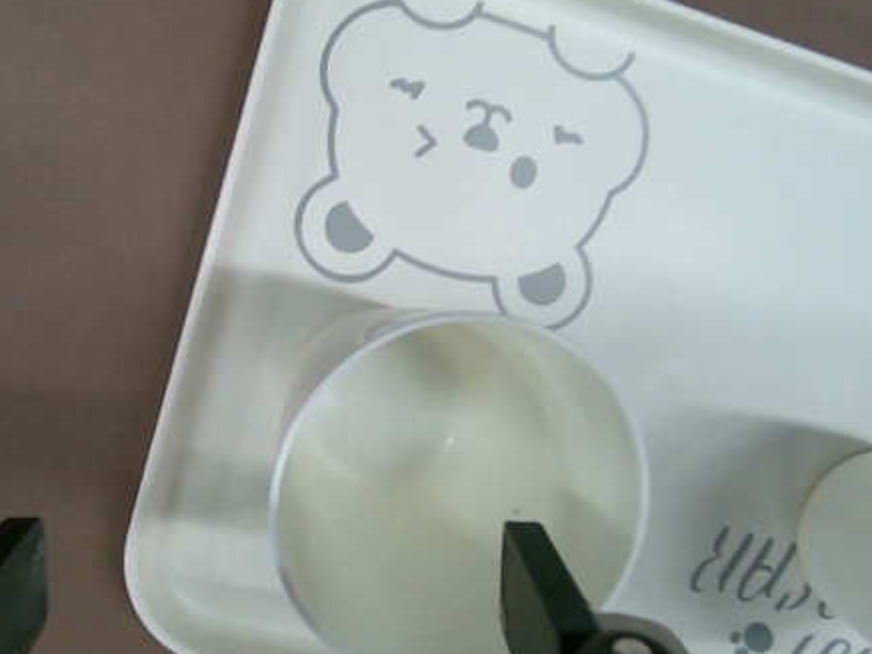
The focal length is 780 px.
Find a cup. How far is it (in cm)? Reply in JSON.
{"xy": [457, 505], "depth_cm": 22.3}
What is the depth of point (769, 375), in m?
0.25
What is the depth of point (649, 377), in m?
0.24
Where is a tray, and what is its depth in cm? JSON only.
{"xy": [757, 183], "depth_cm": 24.0}
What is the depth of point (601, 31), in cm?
23.0
